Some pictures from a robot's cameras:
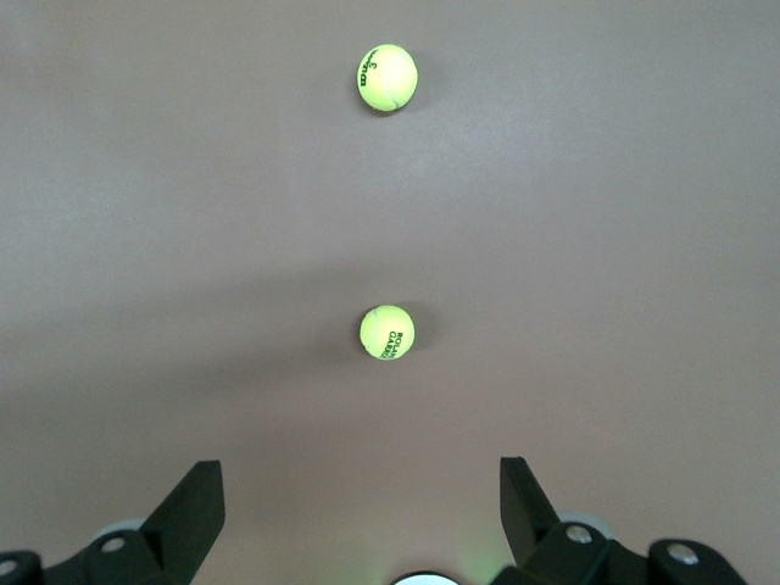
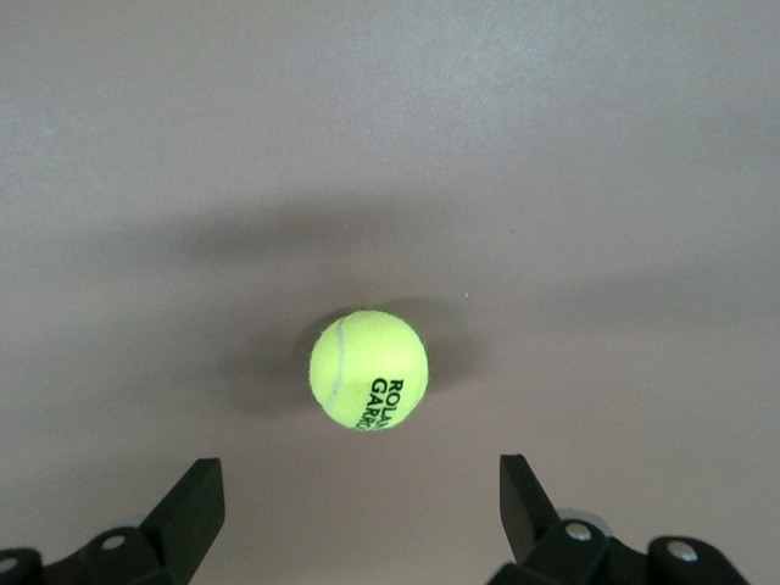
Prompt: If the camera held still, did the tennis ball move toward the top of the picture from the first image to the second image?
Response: no

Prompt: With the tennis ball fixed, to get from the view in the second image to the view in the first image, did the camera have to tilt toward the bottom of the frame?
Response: yes

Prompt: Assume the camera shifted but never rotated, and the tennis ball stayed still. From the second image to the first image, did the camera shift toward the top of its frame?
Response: no

